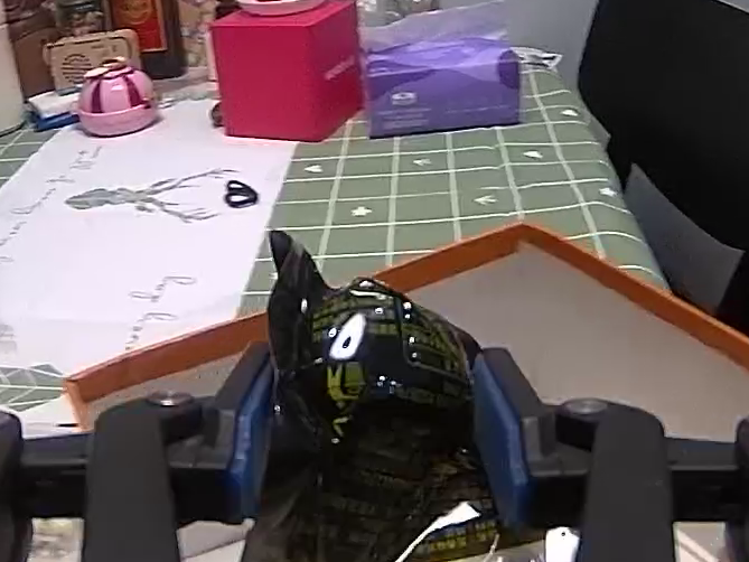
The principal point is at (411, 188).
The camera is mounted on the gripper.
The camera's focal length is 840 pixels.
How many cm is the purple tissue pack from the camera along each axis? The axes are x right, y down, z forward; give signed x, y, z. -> 4.8, -7.7, 78.9
